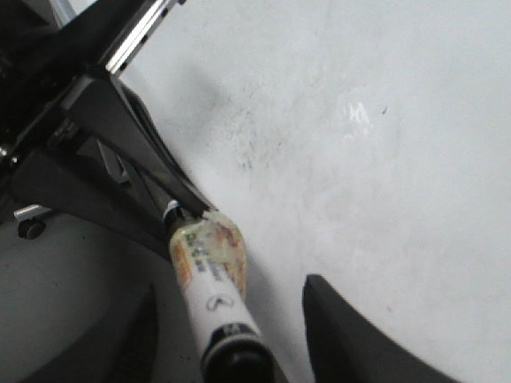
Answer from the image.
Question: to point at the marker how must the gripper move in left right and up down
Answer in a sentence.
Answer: The move is 8 millimeters to the left and 4 millimeters up.

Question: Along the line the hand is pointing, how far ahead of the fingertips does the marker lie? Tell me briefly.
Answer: 24 millimeters ahead.

